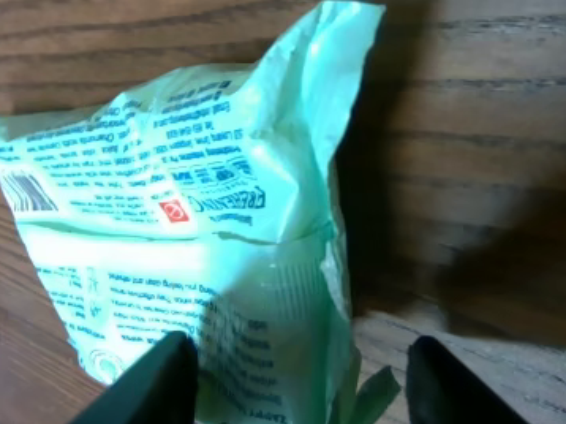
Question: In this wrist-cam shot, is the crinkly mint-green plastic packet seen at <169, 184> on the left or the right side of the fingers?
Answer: left

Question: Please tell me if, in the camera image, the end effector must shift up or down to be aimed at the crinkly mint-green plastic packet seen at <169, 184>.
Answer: up

